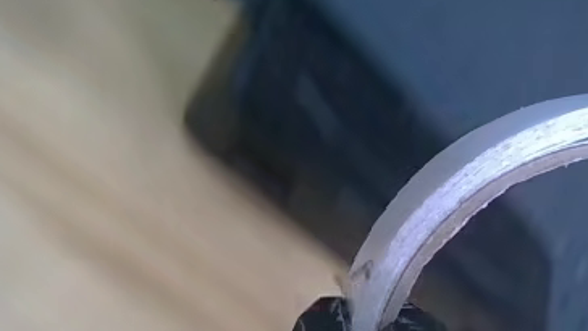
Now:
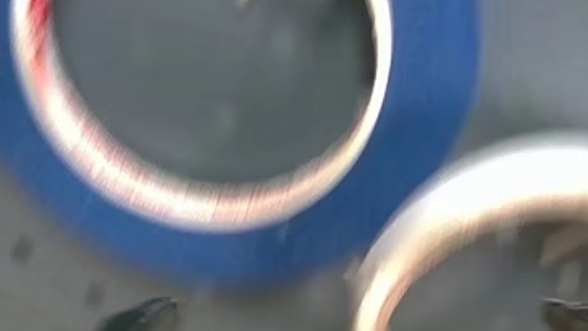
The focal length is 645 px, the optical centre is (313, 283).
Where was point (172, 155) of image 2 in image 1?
out of view
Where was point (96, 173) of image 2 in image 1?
out of view
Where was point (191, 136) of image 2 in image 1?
out of view
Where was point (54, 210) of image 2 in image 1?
out of view
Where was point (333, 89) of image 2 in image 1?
out of view
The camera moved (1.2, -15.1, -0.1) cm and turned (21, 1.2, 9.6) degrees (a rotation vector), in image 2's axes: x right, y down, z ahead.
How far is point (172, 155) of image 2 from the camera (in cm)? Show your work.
Match in image 1: out of view, so can't triangulate
Depth ≈ 15.2 cm
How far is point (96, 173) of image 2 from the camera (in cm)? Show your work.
Match in image 1: out of view, so can't triangulate
Depth ≈ 14.7 cm
